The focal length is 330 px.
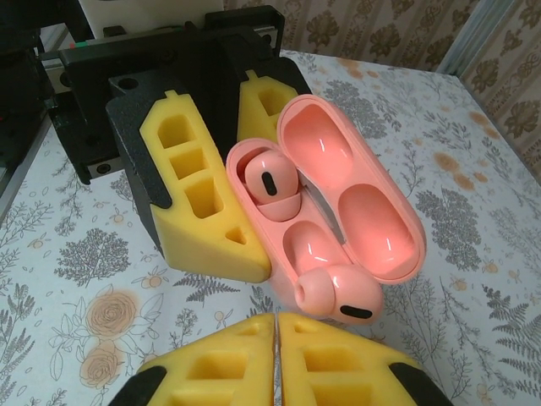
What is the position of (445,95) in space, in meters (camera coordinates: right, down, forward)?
(0.338, -0.211, 0.642)

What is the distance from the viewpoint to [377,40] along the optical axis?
27.69 inches

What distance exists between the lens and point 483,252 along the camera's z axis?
0.405 metres

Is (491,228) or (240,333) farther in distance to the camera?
(491,228)

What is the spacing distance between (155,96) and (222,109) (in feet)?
0.122

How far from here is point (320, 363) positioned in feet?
0.236

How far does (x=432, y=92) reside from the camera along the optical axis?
636 mm

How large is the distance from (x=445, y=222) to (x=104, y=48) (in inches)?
16.76

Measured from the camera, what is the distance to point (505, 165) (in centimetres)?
53.2

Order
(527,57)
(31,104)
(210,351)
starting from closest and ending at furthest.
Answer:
(210,351)
(31,104)
(527,57)

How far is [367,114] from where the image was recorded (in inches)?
21.36

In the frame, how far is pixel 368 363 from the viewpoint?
0.064 metres

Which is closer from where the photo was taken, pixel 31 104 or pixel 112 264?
pixel 112 264

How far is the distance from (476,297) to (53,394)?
405 mm

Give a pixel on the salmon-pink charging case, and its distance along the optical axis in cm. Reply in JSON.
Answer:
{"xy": [372, 211], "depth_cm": 9.4}

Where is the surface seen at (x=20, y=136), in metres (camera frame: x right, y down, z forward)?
(-0.282, -0.074, 0.365)

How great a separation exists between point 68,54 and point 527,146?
0.712m

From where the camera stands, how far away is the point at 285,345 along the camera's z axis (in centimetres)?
7.1
